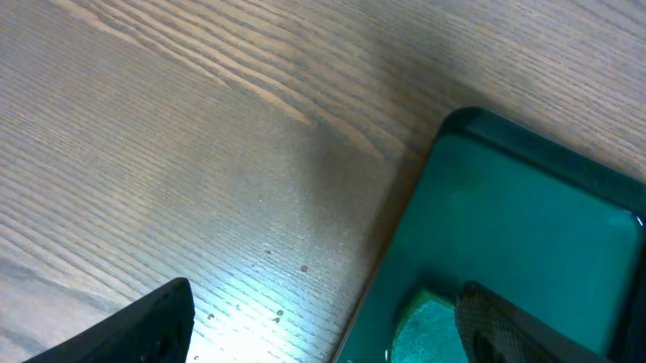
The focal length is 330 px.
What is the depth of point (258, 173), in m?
0.255
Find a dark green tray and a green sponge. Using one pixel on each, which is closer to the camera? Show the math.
Dark green tray: at (521, 223), depth: about 25.0 cm
Green sponge: at (427, 342), depth: about 20.9 cm
Depths: 20.9 < 25.0
Closer: green sponge
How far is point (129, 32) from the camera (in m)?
0.272
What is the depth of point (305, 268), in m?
0.244
